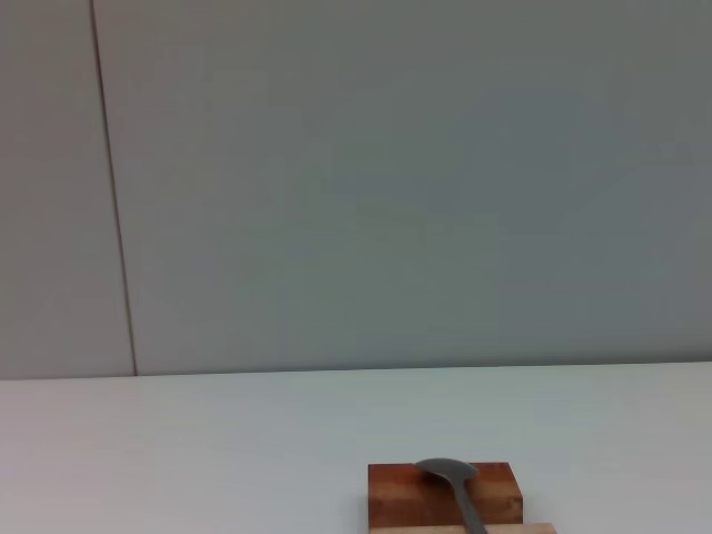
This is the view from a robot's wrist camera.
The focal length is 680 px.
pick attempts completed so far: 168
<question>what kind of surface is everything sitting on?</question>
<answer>it's a plain, smooth white surface, like a tabletop.</answer>
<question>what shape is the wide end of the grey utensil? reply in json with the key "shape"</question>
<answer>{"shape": "oval"}</answer>
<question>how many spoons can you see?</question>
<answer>just one</answer>
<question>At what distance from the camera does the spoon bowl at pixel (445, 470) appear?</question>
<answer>26.8 cm</answer>
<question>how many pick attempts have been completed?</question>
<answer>168 attempts</answer>
